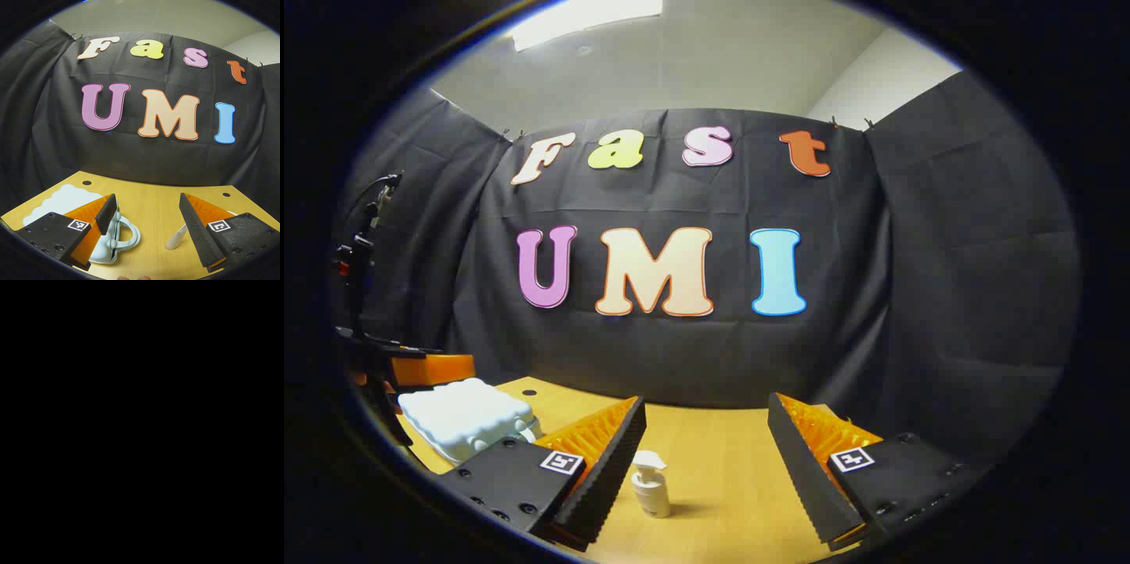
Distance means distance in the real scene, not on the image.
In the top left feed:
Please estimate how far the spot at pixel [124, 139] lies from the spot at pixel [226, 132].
24.0 in.
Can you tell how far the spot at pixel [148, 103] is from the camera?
24.8 in.
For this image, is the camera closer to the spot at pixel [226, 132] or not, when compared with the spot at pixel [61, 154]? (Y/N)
Y.
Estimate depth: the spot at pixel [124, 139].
26.5 in.
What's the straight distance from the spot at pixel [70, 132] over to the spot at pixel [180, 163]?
27.8 in.
